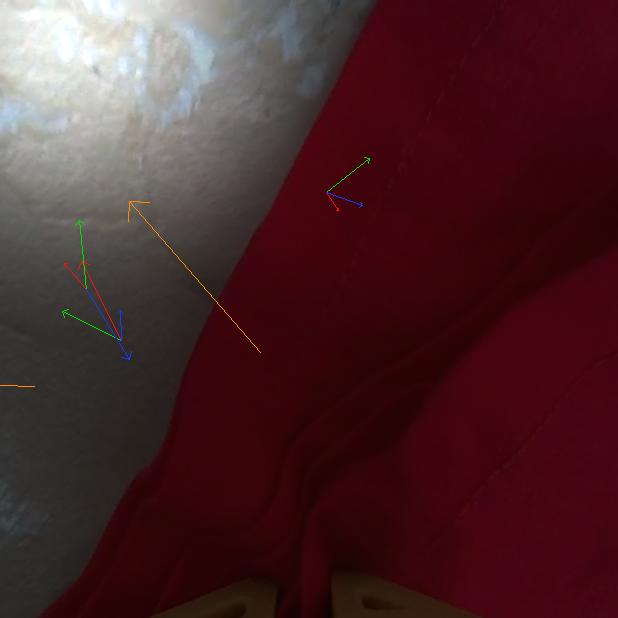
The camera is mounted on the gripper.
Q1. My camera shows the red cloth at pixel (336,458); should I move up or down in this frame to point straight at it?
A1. up

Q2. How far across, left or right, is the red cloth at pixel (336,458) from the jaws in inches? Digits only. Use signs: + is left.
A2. -0.2

